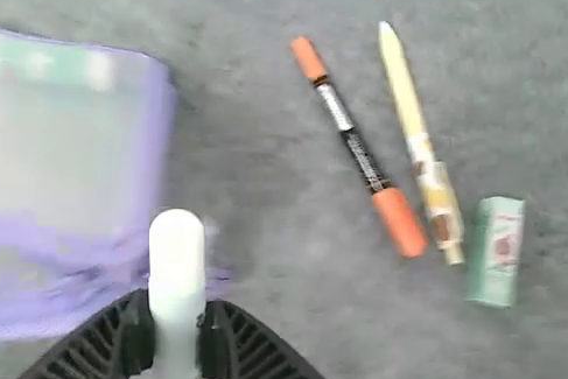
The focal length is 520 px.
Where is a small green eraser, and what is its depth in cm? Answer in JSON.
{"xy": [497, 250], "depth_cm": 28.7}
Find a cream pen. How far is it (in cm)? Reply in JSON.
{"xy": [415, 139], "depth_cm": 30.0}
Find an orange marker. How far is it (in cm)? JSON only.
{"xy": [357, 161], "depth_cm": 30.4}
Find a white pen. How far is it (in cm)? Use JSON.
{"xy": [179, 262], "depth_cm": 11.9}
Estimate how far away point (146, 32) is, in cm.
31.6
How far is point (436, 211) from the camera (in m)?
0.30
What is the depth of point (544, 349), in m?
0.29
